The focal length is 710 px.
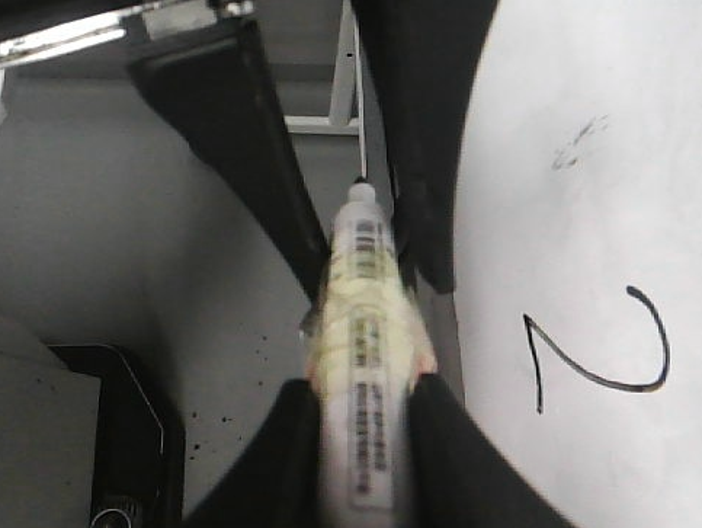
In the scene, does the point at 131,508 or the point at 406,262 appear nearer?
the point at 406,262

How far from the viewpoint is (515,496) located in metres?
0.080

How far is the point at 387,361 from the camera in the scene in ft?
0.372

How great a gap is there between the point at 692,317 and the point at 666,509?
65 millimetres

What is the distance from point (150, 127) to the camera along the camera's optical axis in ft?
4.444

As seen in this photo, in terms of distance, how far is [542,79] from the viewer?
1.059 ft

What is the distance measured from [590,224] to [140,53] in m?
0.214

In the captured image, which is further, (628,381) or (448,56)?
(628,381)

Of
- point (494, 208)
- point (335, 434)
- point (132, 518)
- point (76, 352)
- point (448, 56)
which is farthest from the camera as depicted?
point (76, 352)

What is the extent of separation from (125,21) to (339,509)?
83 millimetres

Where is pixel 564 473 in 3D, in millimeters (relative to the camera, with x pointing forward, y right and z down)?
(273, 81, 79)

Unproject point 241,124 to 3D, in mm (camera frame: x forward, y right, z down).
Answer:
(130, -20, -26)

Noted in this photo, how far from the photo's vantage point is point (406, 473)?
3.80 inches

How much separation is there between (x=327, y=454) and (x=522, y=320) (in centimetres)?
22.0

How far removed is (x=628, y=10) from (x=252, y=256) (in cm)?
101.6

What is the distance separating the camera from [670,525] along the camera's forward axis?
0.237 m

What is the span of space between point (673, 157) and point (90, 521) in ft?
2.775

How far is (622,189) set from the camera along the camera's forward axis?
278 millimetres

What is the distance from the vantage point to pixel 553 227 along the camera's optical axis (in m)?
0.301

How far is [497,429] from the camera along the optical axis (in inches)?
11.93

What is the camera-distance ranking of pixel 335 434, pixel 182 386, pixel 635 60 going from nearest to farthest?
pixel 335 434 → pixel 635 60 → pixel 182 386

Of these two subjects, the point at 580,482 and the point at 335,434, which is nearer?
the point at 335,434

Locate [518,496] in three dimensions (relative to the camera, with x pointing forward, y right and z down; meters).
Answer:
(0.081, 0.019, 0.026)
